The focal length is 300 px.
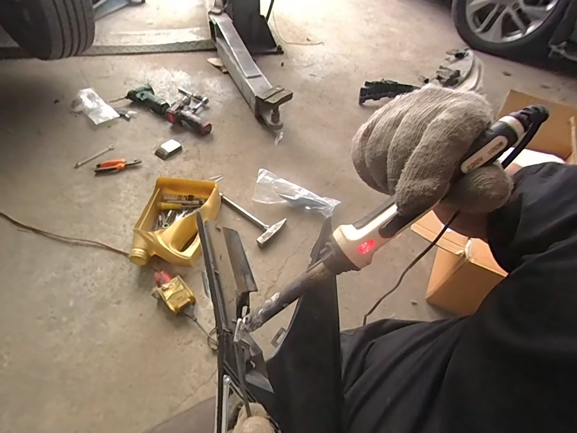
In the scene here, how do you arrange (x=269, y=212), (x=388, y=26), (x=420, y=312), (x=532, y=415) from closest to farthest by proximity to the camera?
(x=532, y=415)
(x=420, y=312)
(x=269, y=212)
(x=388, y=26)

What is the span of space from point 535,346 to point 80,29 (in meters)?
1.72

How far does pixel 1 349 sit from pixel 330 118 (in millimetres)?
1370

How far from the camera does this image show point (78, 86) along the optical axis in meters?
1.46

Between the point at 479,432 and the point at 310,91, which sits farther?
the point at 310,91

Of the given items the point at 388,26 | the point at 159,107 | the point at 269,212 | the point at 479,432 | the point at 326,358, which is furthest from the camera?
the point at 388,26

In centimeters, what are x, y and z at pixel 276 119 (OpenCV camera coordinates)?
(-4.8, -39.6, 124.1)

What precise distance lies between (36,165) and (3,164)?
12.0 centimetres

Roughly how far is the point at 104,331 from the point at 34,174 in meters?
0.73

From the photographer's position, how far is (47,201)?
3.308 feet

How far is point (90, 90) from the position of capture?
1.37 metres

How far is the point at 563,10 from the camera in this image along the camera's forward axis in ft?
5.49

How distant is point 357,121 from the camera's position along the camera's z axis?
1.42 metres

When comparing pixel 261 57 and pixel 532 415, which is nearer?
pixel 532 415

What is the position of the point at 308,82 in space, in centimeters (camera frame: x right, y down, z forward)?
(10.5, -71.7, 162.4)

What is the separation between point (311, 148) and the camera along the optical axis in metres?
1.29

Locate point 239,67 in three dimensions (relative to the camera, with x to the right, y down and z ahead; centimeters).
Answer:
(-22.6, -68.7, 140.0)

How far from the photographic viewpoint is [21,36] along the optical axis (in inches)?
52.27

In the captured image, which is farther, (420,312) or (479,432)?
(420,312)

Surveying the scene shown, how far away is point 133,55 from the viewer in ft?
5.57

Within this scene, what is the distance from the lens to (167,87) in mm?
1505

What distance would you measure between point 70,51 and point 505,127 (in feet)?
5.65

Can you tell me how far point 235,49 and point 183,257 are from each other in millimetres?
1119
